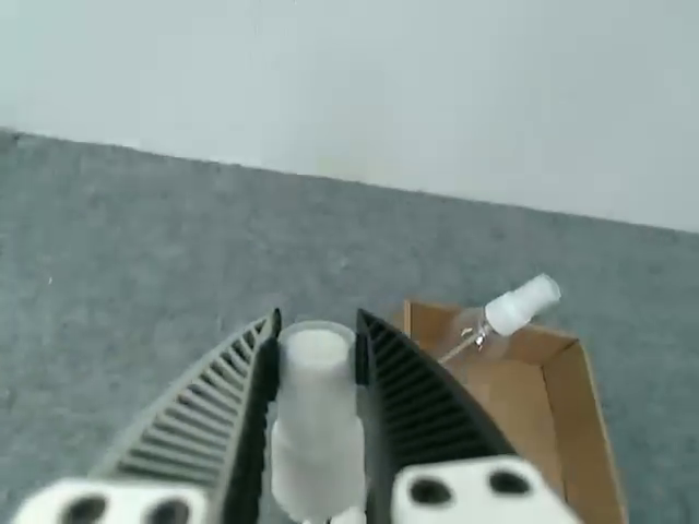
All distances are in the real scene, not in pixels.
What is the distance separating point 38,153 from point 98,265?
0.14m

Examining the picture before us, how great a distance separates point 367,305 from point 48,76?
32.8 centimetres

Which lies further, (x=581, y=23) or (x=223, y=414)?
(x=581, y=23)

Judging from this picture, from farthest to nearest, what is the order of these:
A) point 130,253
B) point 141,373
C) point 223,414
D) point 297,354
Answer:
point 130,253 > point 141,373 > point 297,354 > point 223,414

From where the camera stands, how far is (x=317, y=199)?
49.8cm

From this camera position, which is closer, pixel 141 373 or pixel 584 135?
pixel 141 373

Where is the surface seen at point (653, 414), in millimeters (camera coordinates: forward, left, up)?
(434, -268, -132)

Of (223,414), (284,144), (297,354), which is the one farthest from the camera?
(284,144)

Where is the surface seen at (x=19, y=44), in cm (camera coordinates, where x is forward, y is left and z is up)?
(38.7, 26.0, 17.4)

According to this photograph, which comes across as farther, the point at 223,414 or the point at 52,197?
the point at 52,197

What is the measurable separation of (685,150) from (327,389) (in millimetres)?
568

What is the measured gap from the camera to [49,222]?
1.314 feet

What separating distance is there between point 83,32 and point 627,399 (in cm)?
54.6

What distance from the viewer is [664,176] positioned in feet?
1.83

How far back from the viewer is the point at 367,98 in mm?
452

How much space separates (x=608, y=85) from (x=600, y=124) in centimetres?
4.6

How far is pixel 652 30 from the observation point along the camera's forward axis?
41.8 cm

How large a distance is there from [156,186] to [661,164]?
52.8 centimetres

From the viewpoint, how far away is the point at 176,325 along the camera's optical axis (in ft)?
1.22

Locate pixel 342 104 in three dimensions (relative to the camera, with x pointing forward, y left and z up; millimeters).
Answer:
(453, 6, 147)

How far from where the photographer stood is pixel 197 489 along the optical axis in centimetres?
7.3

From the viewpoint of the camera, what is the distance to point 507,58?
0.43m

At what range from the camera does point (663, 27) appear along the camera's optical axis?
1.368ft
